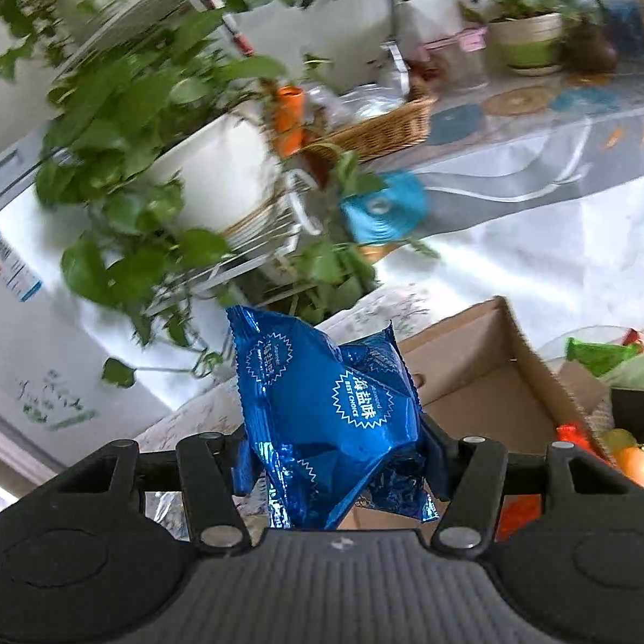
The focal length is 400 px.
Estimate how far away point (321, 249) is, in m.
0.43
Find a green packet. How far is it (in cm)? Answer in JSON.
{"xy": [598, 357], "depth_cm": 46.8}
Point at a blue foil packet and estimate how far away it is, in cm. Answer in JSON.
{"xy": [330, 416], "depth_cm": 11.2}
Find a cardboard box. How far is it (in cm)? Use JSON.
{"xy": [481, 379], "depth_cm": 35.2}
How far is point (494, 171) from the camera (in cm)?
42.9
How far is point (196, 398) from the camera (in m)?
0.57
